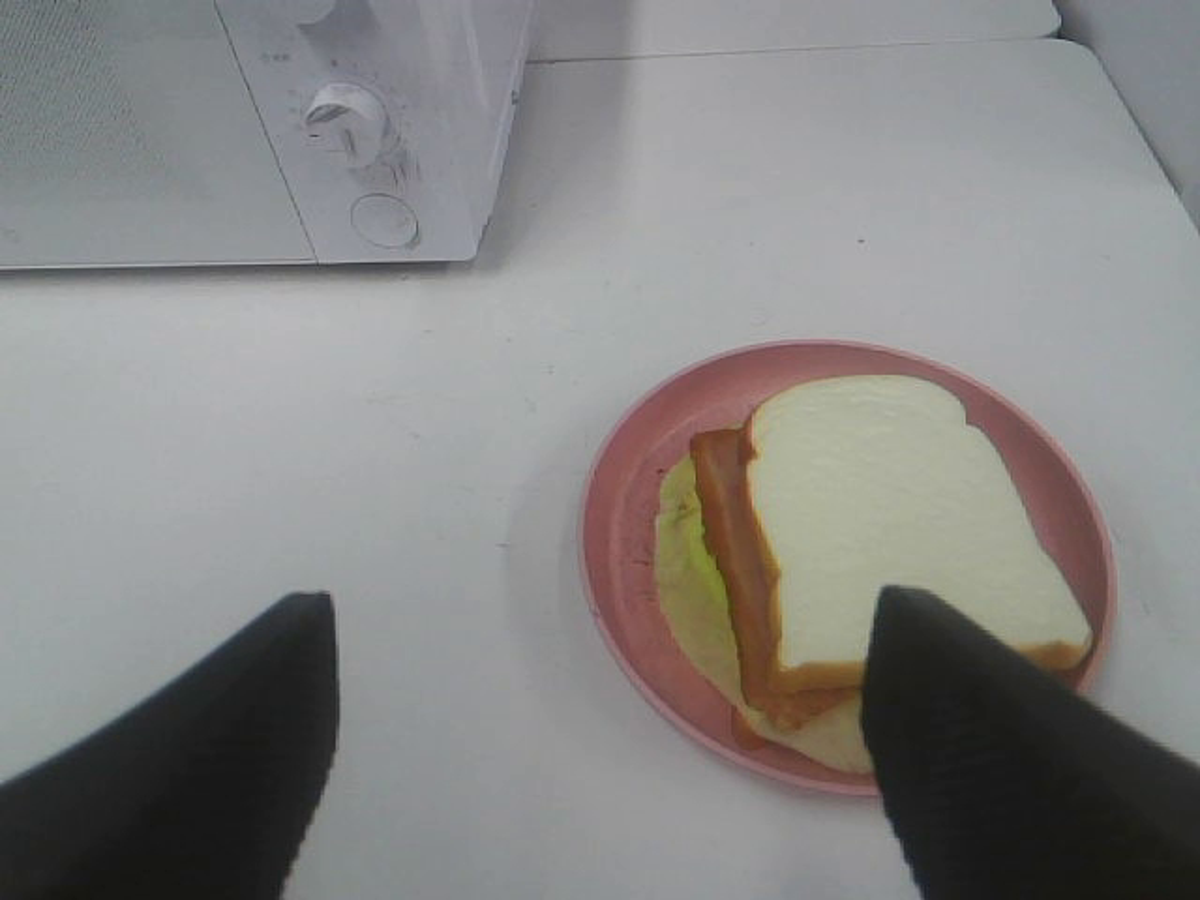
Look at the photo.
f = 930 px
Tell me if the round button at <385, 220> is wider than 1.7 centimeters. yes
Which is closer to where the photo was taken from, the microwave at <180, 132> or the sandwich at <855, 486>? the sandwich
